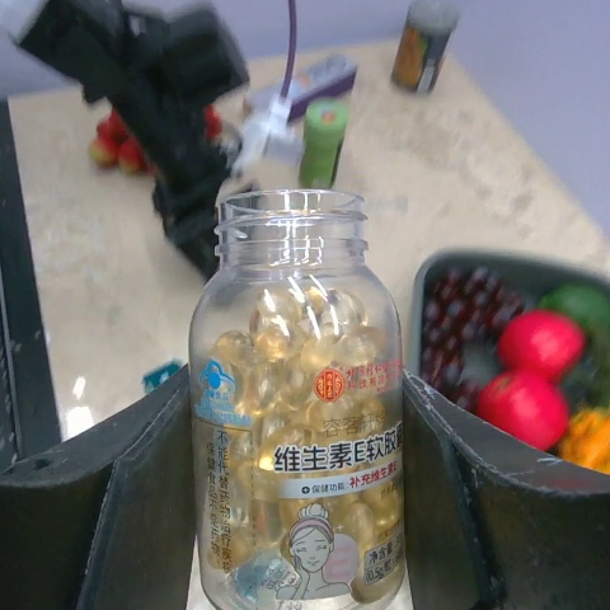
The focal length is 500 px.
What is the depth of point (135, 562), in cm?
7.9
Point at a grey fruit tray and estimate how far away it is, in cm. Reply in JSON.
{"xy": [530, 278], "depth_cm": 56.9}
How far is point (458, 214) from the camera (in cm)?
66.6
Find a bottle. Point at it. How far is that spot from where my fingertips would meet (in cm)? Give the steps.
Where the fingertips would meet: pixel (300, 373), depth ≈ 14.9 cm
Bottle: pixel (296, 361), depth ≈ 9.9 cm
Ahead = object depth - fingertip depth = 9.9 - 14.9 = -5.0 cm
Right of the fingertips ≈ 0.0 cm
Down from the fingertips ≈ -0.8 cm
Straight-line distance = √(ahead² + right² + down²) = √((-5.0)² + 0.0² + (-0.8)²) = 5.1 cm
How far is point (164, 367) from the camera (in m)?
0.491
